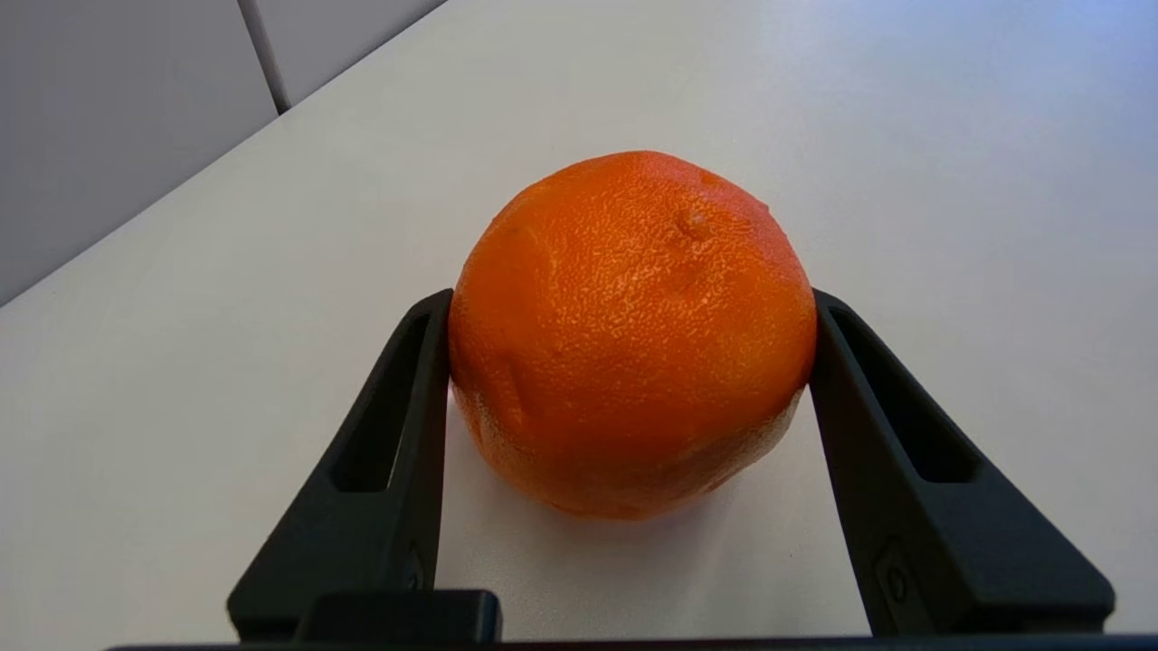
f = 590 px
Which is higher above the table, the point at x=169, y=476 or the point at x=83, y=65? point at x=83, y=65
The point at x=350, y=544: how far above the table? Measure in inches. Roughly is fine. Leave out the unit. 3
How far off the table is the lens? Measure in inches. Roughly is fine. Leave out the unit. 6
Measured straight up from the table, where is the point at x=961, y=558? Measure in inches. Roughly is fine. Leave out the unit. 3
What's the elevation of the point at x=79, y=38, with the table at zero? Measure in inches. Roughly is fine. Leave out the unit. 2
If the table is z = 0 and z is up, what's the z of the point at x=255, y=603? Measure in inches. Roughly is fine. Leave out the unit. 3
